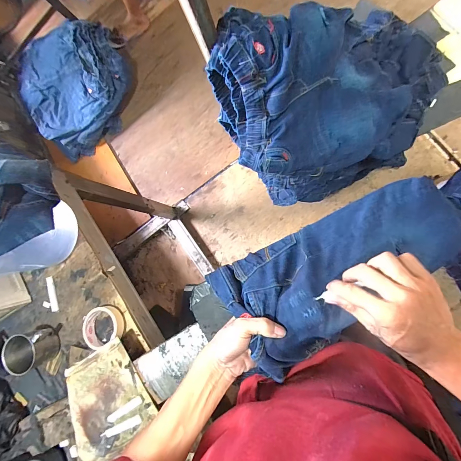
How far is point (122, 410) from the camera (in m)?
0.516
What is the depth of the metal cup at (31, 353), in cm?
59.5
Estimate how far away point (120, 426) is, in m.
0.516
